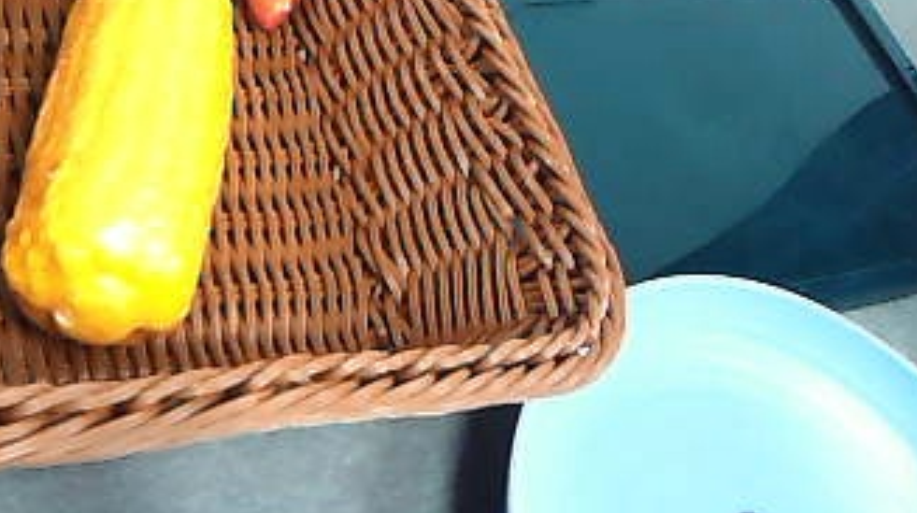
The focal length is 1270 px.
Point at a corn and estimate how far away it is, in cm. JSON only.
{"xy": [110, 222], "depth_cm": 27.9}
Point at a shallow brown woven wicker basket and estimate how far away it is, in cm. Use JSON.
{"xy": [410, 262], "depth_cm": 35.6}
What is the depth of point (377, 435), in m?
0.351
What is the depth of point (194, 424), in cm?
25.4
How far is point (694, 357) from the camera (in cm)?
39.8
